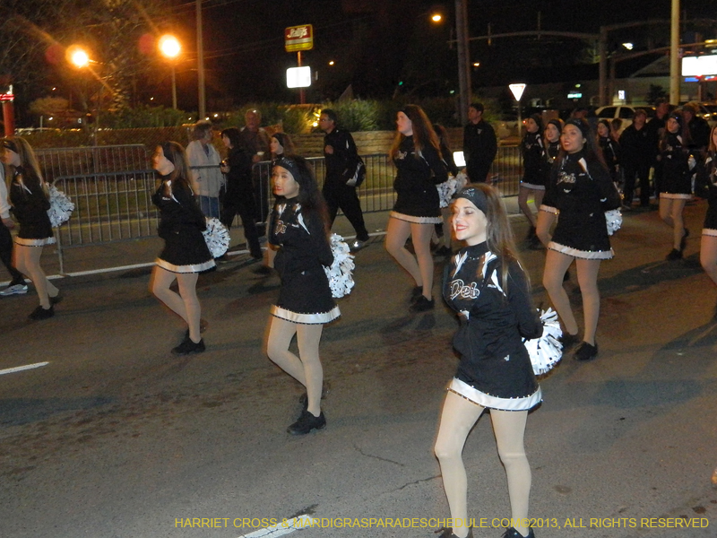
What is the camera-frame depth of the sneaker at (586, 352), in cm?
721.2
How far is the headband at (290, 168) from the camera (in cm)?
548.0
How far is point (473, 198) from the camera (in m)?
3.942
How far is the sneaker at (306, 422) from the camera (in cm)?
572.0
